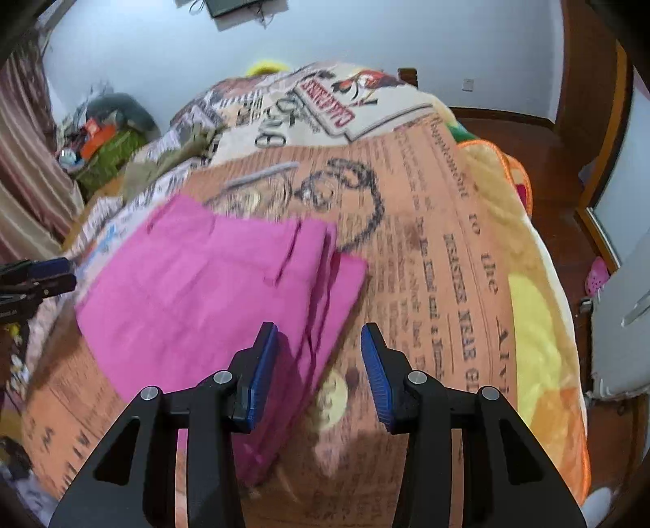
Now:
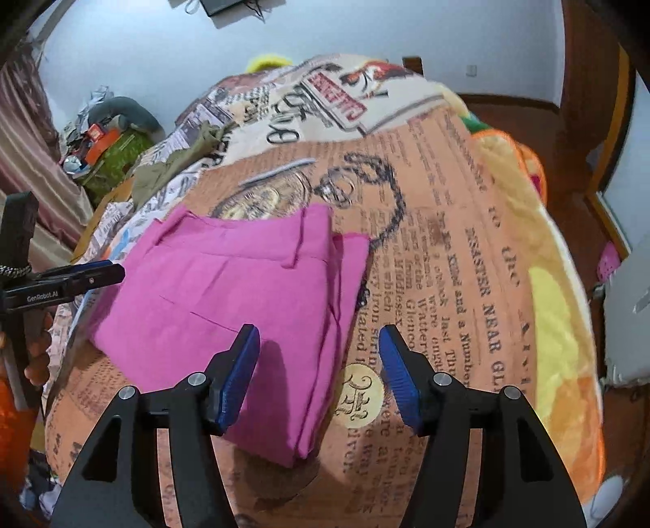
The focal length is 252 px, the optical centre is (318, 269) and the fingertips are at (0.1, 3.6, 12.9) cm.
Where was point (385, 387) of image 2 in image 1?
[350, 390]
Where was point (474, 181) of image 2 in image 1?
[456, 188]
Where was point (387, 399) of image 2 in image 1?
[350, 402]
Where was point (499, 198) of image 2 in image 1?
[481, 206]
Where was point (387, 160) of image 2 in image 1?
[370, 166]
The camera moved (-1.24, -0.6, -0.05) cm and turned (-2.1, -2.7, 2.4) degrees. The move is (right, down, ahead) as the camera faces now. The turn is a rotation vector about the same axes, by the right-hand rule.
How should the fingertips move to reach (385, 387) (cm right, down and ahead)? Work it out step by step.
Match in image 1: (350, 390)
Lens distortion: too large to triangulate
Depth by eye ≈ 13.4 cm
Right of the camera ≈ 4.0 cm
Down from the camera ≈ 7.0 cm
From the fingertips = (right, down, depth) - fingertips = (4.0, 7.0, 13.4) - (0.1, 3.6, 12.9) = (3.9, 3.4, 0.5) cm
Would the fingertips close on that exact spot? no
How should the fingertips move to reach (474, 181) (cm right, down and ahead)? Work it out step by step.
Match in image 1: (456, 188)
Lens distortion: too large to triangulate
Depth by eye ≈ 20.8 cm
Right of the camera ≈ 15.9 cm
Down from the camera ≈ -9.0 cm
From the fingertips = (right, down, depth) - fingertips = (15.9, -9.0, 20.8) - (0.1, 3.6, 12.9) = (15.8, -12.6, 7.9) cm
Would the fingertips close on that exact spot? no
